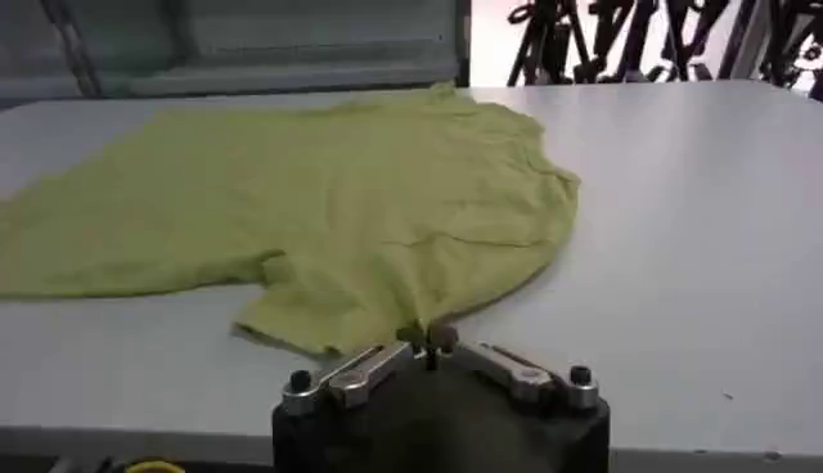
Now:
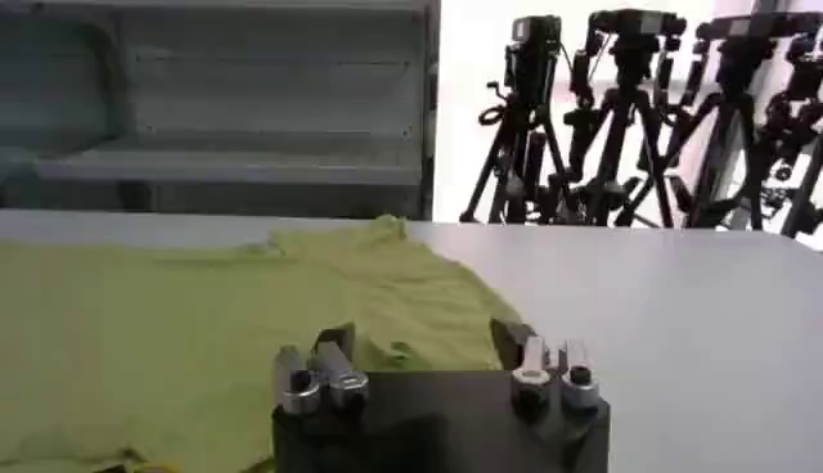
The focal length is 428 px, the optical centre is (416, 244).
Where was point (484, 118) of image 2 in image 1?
[513, 17]
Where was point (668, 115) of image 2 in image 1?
[694, 1]
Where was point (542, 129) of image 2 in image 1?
[567, 19]
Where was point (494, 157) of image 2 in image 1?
[523, 54]
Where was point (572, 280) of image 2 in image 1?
[579, 111]
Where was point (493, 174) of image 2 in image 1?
[522, 72]
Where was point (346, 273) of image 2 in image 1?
[416, 115]
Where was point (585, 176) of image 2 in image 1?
[609, 67]
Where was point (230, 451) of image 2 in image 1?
[374, 179]
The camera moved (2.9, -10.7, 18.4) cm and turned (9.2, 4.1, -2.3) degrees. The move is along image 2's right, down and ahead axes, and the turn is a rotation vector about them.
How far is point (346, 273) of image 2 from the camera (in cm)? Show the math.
Same point in image 1: (416, 115)
Lens distortion: small
Without the rotation = (416, 115) rotated by (-9.2, -4.1, 2.3) degrees = (389, 186)
Shift in y = 186 - 273 = -87 px
Pixels from centre = 186 - 244 = -58 px
Depth = (focal length · move down - pixels from centre · move ahead) / shift = (428 · (-10.7) - (-58) · 18.4) / (-87) = (-4579.6 - (-1067.2)) / (-87) = -3512.4 / (-87) = 40.4 cm
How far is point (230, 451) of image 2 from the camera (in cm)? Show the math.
Same point in image 1: (374, 179)
Lens distortion: small
Without the rotation = (374, 179) rotated by (-9.2, -4.1, 2.3) degrees = (345, 246)
Shift in y = 246 - 451 = -205 px
Pixels from centre = 246 - 244 = 2 px
Depth = (focal length · move down - pixels from centre · move ahead) / shift = (428 · (-10.7) - 2 · 18.4) / (-205) = (-4579.6 - 36.8) / (-205) = -4616.4 / (-205) = 22.5 cm
